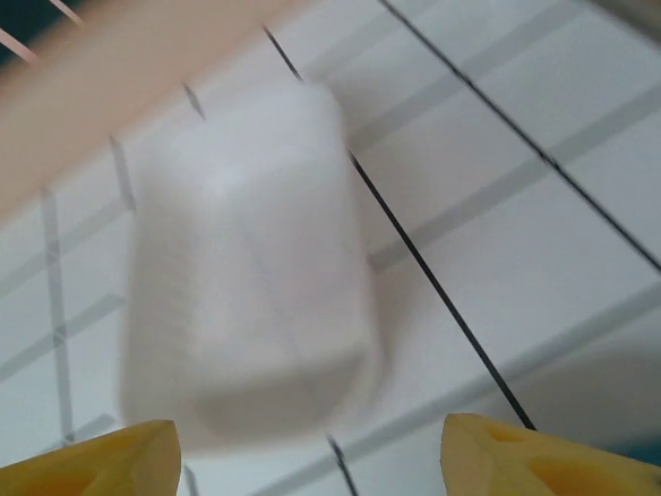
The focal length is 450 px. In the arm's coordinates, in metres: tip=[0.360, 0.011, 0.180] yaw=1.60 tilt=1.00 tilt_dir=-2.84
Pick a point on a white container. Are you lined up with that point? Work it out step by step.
White container: pixel (242, 283)
Going straight down, the gripper lands at: (440, 481)
Error right in the image ≈ -0.123 m
Error up in the image ≈ 0.141 m
Image right, in the arm's axes = (cos(yaw), sin(yaw)) = (cos(1.60), sin(1.60)) = (-0.029, 1.000)
Image up, in the arm's axes = (-sin(yaw), cos(yaw)) = (-1.000, -0.029)
Move = error right × image right + error up × image up = -0.123 × (-0.029, 1.000) + 0.141 × (-1.000, -0.029) = (-0.137, -0.127) m
New position = tip + move = (0.360, 0.011) + (-0.137, -0.127) = (0.223, -0.116) m
Length of the move = √((-0.137)² + (-0.127)²) = 0.187 m
Lined up (within 0.02 m)? 0.187 ≥ 0.02, so no
